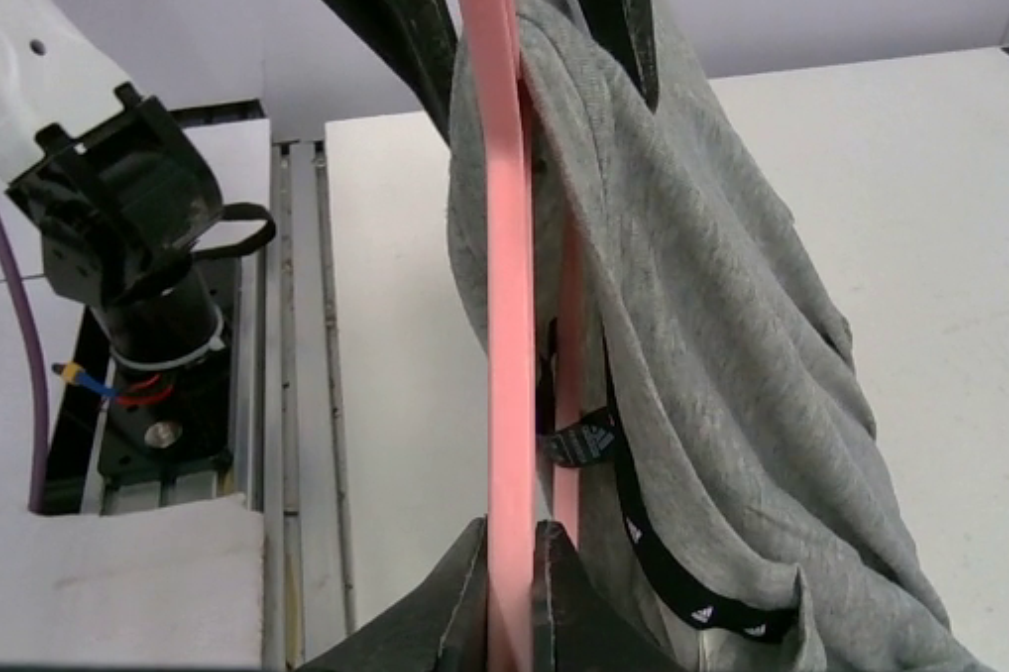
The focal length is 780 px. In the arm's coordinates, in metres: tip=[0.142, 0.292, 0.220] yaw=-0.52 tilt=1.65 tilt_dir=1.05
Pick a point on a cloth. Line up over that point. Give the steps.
Cloth: at (760, 439)
Going straight down, the gripper lands at: (518, 538)
Error right in the picture ≈ 0.066 m
Error up in the picture ≈ 0.064 m
Picture right, in the arm's axes = (cos(yaw), sin(yaw)) = (cos(-0.52), sin(-0.52)) = (0.868, -0.497)
Picture up, in the arm's axes = (-sin(yaw), cos(yaw)) = (0.497, 0.868)
Move = error right × picture right + error up × picture up = 0.066 × (0.868, -0.497) + 0.064 × (0.497, 0.868) = (0.089, 0.023) m
Target = tip + move = (0.142, 0.292) + (0.089, 0.023) = (0.231, 0.315) m
Length of the move = √(0.089² + 0.023²) = 0.092 m
Lined up already (within 0.02 m)? 0.092 ≥ 0.02, so no
